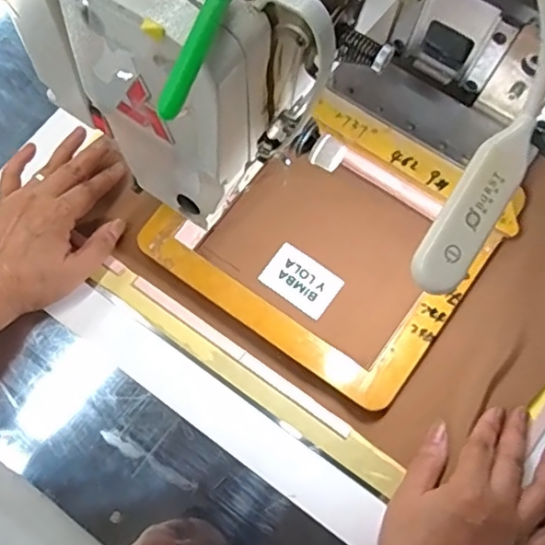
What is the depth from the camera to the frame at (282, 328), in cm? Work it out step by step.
Edge pixels: (157, 211), (404, 384)
Actual span across the view ≈ 24.6 cm
Span in pixels = √((404 - 157)² + (384 - 211)²) = 302 px
Focal length ≈ 580 px
Distance from the camera = focal length · actual span / span in pixels = 580 · 24.6 / 302 = 47.2 cm
